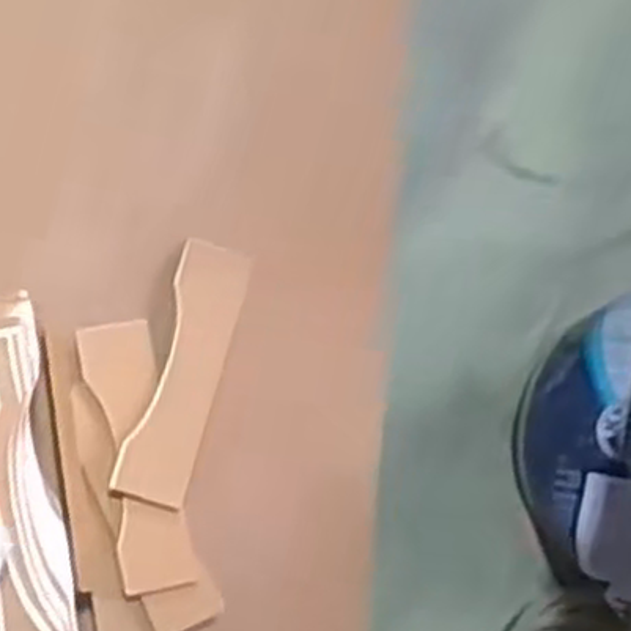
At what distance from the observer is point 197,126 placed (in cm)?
82.6

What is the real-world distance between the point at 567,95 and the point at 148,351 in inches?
18.64

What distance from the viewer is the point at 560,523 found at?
98.6 centimetres

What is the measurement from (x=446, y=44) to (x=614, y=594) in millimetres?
488

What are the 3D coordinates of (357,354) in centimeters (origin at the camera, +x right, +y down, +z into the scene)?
(3.0, 2.9, 84.0)

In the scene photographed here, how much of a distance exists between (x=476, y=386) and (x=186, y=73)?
1.316 feet

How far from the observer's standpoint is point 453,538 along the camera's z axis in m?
1.029

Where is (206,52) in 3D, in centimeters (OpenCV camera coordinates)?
(-7.7, -18.3, 81.7)

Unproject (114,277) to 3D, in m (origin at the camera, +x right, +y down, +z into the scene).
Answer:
(-0.143, -0.027, 0.815)

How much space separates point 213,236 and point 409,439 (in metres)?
0.317

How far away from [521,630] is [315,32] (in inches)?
21.26

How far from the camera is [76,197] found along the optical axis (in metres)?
0.807

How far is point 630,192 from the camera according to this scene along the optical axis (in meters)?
1.064

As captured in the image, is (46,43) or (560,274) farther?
(560,274)

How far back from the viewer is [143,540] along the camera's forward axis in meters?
0.791

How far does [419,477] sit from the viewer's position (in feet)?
3.412

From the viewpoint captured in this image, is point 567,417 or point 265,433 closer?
point 265,433

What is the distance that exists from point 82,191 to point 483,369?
16.50 inches

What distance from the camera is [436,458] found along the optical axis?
103.9 centimetres

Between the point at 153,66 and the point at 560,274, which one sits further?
the point at 560,274

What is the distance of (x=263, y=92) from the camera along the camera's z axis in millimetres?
825
